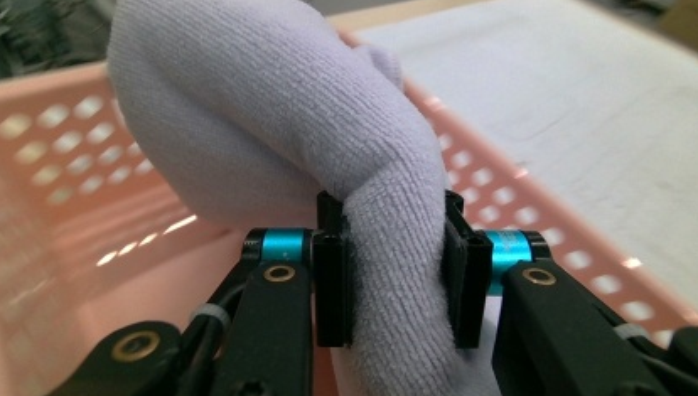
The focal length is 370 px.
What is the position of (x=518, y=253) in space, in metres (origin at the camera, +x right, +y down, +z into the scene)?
(0.038, 0.012, 0.081)

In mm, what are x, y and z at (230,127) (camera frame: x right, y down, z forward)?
(-32, -19, 100)

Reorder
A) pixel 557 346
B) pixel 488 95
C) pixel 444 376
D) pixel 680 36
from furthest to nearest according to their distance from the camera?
pixel 680 36, pixel 488 95, pixel 444 376, pixel 557 346

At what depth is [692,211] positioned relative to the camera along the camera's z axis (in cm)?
33.2

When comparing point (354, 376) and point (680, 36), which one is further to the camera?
point (680, 36)

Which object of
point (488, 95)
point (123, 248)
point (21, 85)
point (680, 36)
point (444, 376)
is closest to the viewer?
point (444, 376)

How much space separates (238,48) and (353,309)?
0.220 feet

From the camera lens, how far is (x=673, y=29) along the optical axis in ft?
8.37

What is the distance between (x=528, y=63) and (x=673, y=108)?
0.19 meters

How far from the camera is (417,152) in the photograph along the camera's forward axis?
8.6cm

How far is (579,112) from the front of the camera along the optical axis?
16.33 inches

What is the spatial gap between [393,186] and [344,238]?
1.6cm

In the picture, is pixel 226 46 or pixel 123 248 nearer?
pixel 226 46

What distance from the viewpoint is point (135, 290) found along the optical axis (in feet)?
0.66

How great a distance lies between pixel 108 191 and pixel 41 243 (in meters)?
0.04

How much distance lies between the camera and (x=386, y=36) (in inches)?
17.73

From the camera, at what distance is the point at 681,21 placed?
249.8 centimetres

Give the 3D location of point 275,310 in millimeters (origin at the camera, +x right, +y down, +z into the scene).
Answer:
(-12, 19, 61)

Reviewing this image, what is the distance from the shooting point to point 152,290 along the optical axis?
0.20 meters

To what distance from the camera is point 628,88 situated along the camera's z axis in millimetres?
478

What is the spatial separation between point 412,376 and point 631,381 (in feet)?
0.13

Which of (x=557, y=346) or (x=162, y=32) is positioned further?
(x=162, y=32)

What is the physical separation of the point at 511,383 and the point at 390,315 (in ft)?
0.09
